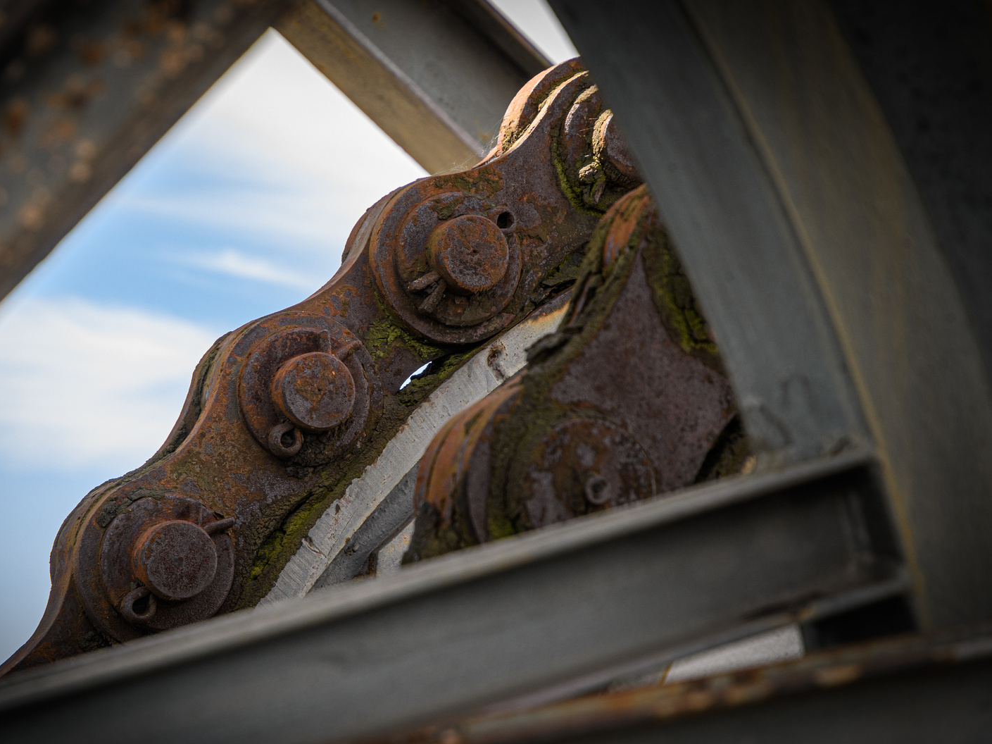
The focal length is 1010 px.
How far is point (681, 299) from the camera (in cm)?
46.3
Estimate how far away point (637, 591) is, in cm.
34.6
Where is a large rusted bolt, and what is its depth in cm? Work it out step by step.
Position in the image: (174, 559)
Opposite edges: (132, 556), (217, 563)
Span in pixels = √((217 - 132)² + (563 - 556)²) = 85 px
Actual span ≈ 5.0 cm
Distance = focal length · actual span / span in pixels = 1010 · 5.0 / 85 = 59.4 cm
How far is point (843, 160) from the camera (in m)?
0.363
